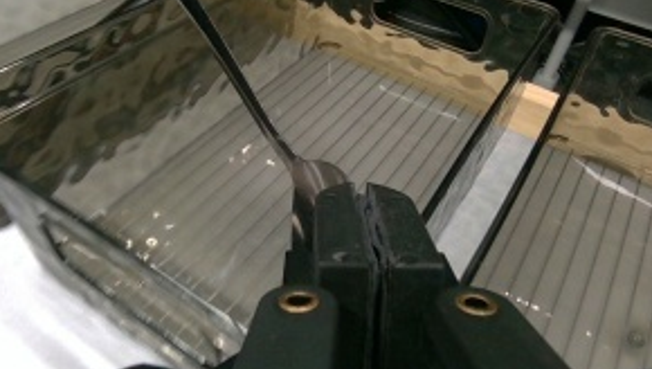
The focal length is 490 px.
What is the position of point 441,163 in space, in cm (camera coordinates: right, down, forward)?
(6.8, -1.3, 29.3)

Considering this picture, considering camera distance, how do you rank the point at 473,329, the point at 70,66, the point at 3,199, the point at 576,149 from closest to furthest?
the point at 473,329, the point at 3,199, the point at 70,66, the point at 576,149

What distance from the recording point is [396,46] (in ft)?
1.135

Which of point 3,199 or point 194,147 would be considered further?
point 194,147

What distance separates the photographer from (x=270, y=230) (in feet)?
0.815

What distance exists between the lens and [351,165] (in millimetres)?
286

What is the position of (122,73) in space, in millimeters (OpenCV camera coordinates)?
(-93, -51, 221)

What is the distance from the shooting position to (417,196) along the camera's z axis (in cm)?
27.3

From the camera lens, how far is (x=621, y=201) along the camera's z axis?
28.3cm

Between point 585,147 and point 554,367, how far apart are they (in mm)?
285

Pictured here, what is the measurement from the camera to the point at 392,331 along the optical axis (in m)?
0.079

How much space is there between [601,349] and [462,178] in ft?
0.330

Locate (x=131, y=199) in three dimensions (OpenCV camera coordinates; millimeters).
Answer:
(-103, 8, 254)

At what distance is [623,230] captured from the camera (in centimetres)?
26.8

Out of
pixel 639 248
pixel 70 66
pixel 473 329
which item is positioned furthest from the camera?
pixel 639 248

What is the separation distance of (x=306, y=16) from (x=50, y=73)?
0.179 m

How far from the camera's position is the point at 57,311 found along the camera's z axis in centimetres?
20.9

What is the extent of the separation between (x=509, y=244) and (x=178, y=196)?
0.572 ft

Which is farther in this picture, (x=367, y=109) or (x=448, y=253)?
(x=367, y=109)

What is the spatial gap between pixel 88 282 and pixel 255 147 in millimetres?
130

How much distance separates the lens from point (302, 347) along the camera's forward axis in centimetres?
6.1

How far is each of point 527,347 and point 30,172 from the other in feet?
0.672

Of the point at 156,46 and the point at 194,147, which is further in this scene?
the point at 194,147
